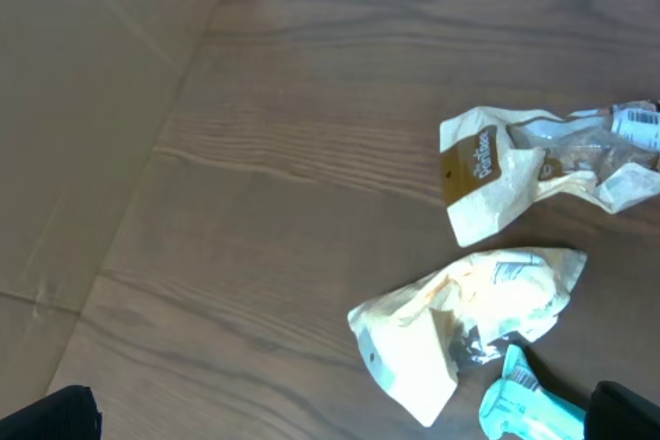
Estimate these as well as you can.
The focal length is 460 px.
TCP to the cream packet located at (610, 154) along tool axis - 0.303m.
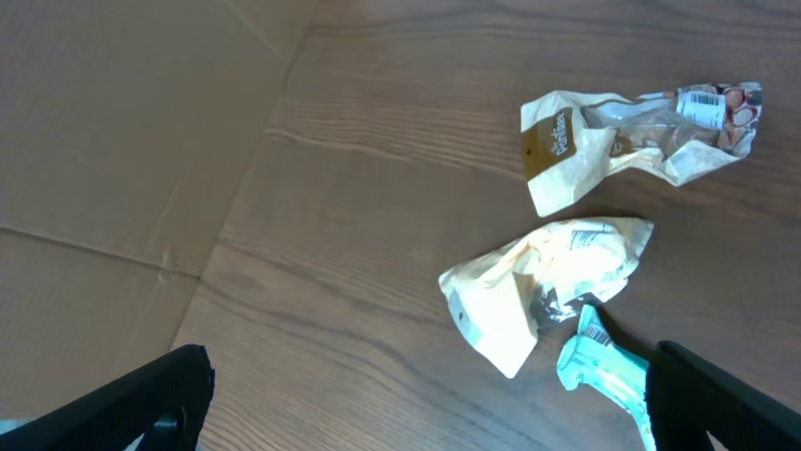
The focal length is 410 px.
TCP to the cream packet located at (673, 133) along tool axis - 0.303m.
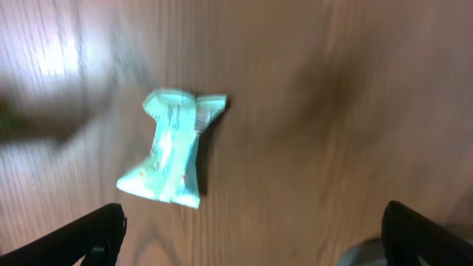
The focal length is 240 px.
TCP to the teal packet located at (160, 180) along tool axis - 0.120m.
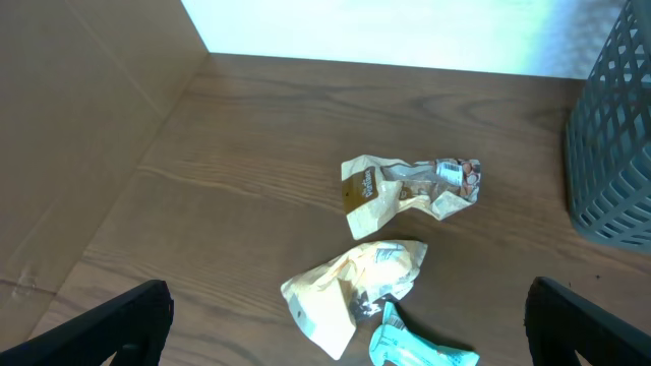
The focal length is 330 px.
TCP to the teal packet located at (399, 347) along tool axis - 0.195m.
